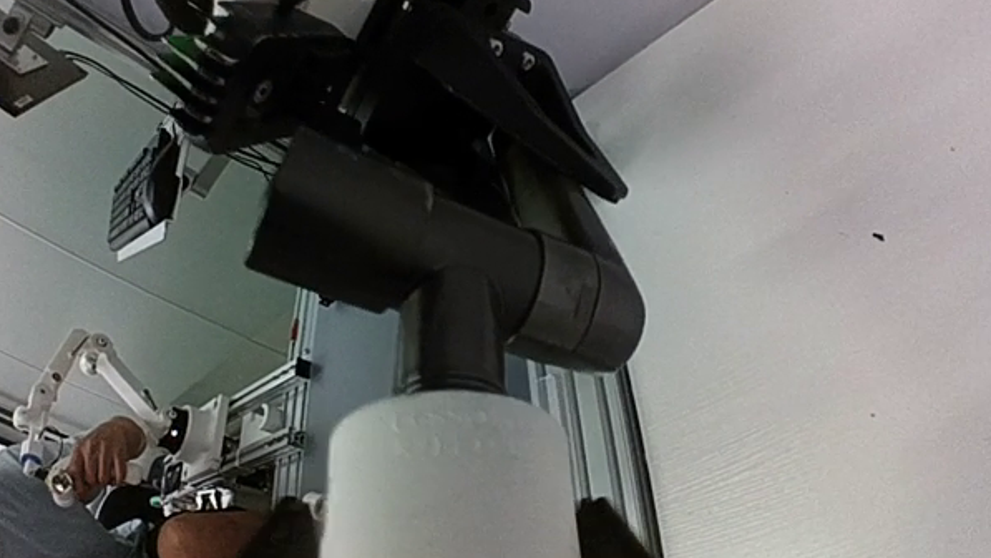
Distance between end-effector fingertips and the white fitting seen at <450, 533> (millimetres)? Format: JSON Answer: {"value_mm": 34}
